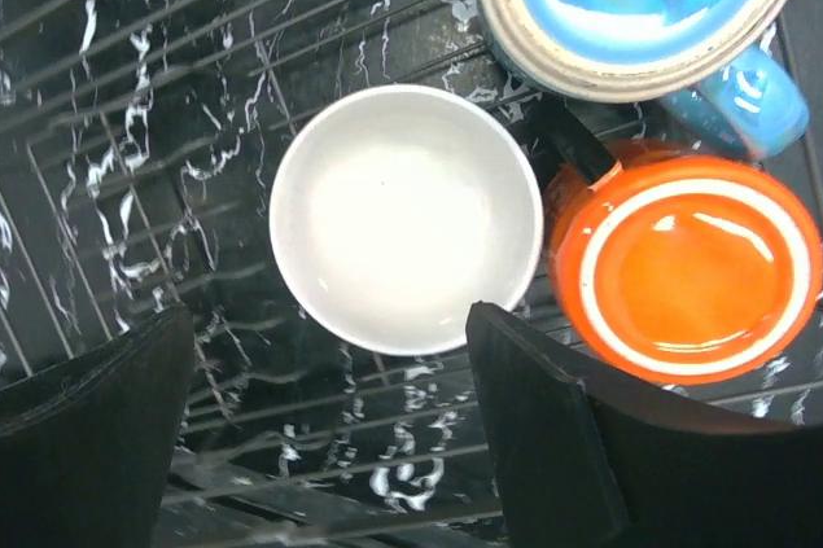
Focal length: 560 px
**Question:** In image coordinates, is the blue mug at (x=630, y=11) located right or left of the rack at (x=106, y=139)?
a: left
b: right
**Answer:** b

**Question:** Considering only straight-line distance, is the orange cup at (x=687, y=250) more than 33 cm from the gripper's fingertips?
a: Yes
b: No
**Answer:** b

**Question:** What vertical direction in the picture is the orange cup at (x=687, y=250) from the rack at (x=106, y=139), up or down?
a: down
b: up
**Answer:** a

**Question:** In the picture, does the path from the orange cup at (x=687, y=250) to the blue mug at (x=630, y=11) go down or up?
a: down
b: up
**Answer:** b

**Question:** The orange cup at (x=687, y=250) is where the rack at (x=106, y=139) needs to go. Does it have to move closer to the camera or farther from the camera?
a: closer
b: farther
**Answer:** a

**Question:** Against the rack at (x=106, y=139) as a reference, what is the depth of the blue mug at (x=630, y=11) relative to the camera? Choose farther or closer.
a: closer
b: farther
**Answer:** a

